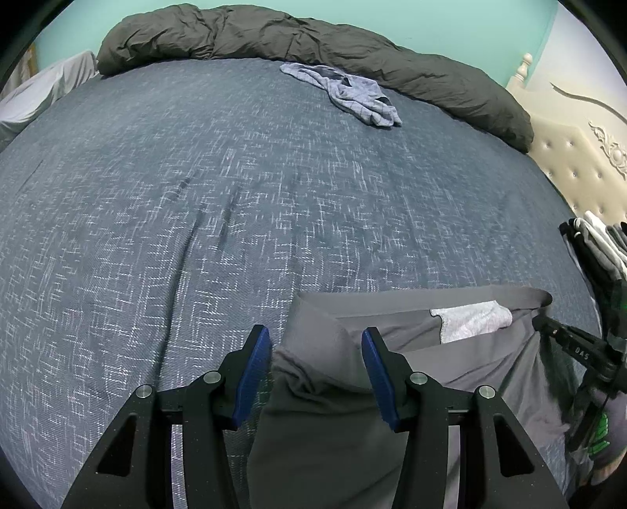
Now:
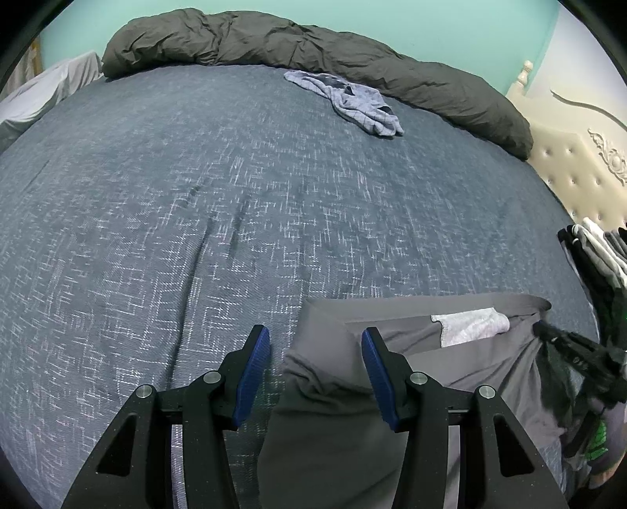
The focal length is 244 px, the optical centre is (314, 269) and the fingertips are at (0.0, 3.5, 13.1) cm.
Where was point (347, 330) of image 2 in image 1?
[339, 325]
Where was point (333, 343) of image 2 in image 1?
[325, 340]
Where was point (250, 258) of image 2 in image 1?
[239, 251]
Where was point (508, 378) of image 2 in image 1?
[511, 375]
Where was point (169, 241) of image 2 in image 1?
[157, 235]
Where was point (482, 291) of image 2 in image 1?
[483, 284]
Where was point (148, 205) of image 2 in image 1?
[138, 199]
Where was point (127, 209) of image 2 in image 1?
[117, 204]
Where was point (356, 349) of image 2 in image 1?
[349, 346]
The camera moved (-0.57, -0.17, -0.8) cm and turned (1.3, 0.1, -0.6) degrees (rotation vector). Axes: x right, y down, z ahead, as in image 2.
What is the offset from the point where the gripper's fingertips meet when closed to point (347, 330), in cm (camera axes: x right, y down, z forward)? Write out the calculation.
In image 1: (339, 325)
Lens distortion: small
With the camera's turn undone = (339, 325) rotated by (-1.3, -0.1, 0.6) degrees = (338, 331)
Parallax in x = 338 - 347 = -9 px, too small to triangulate
Depth by eye ~ 15.8 cm
Right of the camera ~ 2.2 cm
Down from the camera ~ 4.1 cm
From the fingertips = (right, down, depth) - fingertips = (2.2, 4.1, 15.8) - (0.0, 3.5, 13.1) = (2.2, 0.6, 2.7) cm
If I closed now, would that point be between the fingertips? no
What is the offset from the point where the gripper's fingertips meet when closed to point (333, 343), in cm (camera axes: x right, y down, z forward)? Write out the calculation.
In image 1: (325, 340)
Lens distortion: small
With the camera's turn undone = (325, 340) rotated by (-1.3, -0.1, 0.6) degrees = (324, 346)
Parallax in x = 324 - 333 = -9 px, too small to triangulate
Depth by eye ~ 14.9 cm
Right of the camera ~ 1.2 cm
Down from the camera ~ 4.7 cm
From the fingertips = (right, down, depth) - fingertips = (1.2, 4.7, 14.9) - (0.0, 3.5, 13.1) = (1.2, 1.2, 1.8) cm
If I closed now, would that point be between the fingertips? maybe
